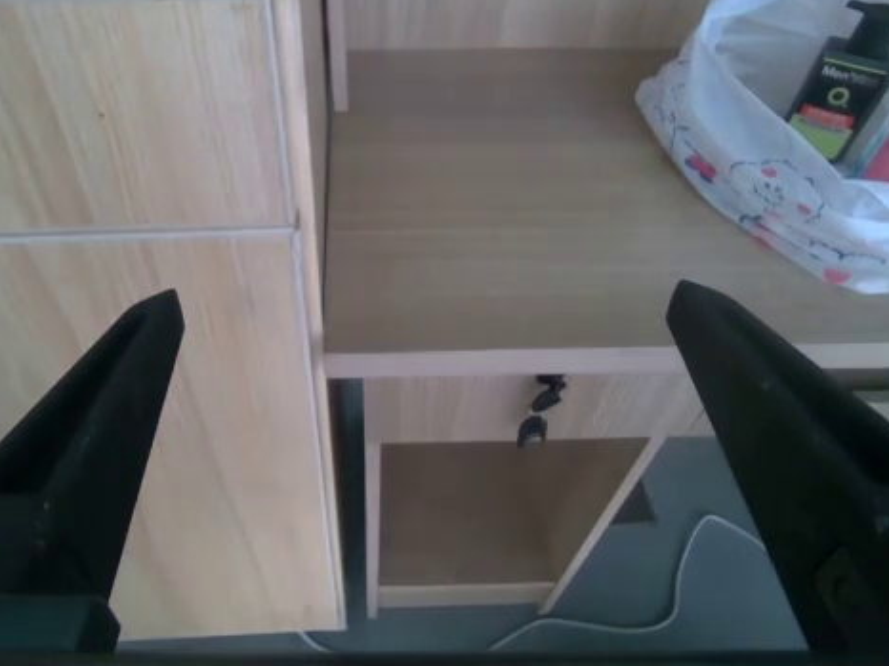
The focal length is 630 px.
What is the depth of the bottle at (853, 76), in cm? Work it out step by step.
Physical size ≈ 6.3 cm
Edge pixels: (818, 57), (884, 94)
Apparent size = sqrt((884 - 818)^2 + (94 - 57)^2) = 76 px
Distance from the camera = focal length * physical size / apparent size = 630 * 6.3 / 76 = 52.2 cm
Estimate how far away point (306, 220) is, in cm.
36.8
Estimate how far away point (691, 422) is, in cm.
54.6
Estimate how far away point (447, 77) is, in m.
0.678
